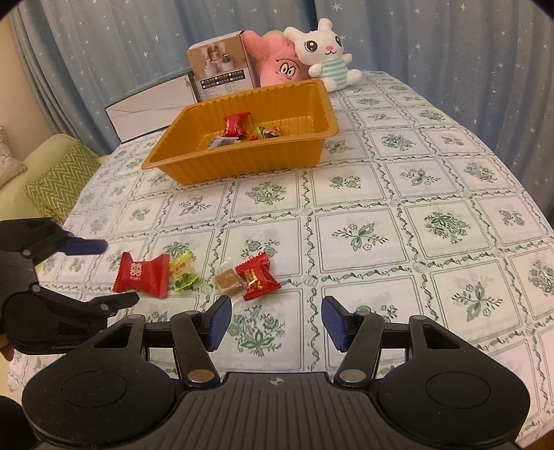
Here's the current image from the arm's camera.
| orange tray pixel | (242, 163) |
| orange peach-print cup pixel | Not in this picture |
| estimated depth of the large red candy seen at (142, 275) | 24.2cm |
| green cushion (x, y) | (59, 180) |
